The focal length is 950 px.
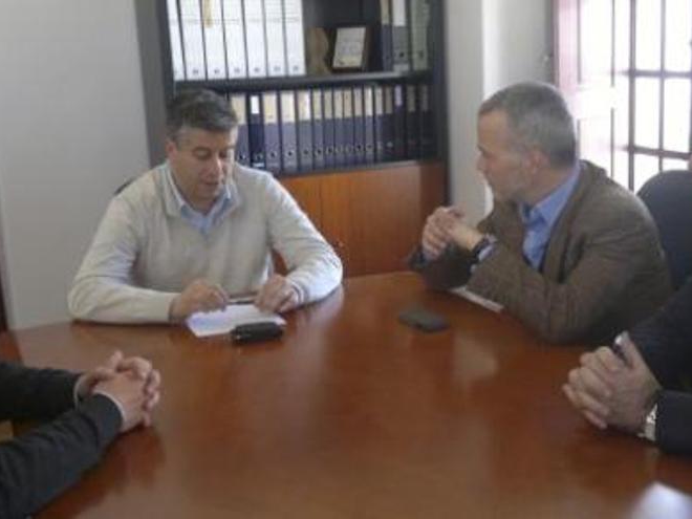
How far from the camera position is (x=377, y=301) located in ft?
7.19

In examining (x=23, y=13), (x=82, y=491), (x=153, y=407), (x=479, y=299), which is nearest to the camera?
(x=82, y=491)

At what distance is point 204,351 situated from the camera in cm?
188

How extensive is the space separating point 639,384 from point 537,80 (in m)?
2.47

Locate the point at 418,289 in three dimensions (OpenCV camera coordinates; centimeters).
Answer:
(17, 7, 227)

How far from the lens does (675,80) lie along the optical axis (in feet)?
10.3

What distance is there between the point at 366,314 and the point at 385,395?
521 millimetres

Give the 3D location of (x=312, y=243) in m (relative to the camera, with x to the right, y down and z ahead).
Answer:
(-0.09, -0.04, 2.51)

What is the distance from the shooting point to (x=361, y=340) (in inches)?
75.0

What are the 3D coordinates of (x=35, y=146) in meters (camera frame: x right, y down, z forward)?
(-1.17, -0.43, 3.61)

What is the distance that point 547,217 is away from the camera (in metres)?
2.04

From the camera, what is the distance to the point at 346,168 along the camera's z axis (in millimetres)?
3713

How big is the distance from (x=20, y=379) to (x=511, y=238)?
110cm

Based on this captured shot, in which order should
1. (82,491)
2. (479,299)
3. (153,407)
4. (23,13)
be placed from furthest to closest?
(23,13)
(479,299)
(153,407)
(82,491)

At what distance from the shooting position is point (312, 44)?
381 centimetres

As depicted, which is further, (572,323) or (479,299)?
(479,299)

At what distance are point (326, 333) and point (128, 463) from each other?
2.18 ft

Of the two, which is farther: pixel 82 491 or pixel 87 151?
pixel 87 151

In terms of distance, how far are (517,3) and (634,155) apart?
0.74 meters

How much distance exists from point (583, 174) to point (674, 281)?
359mm

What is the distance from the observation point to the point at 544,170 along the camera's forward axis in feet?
6.63

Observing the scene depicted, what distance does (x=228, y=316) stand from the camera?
2.11 m
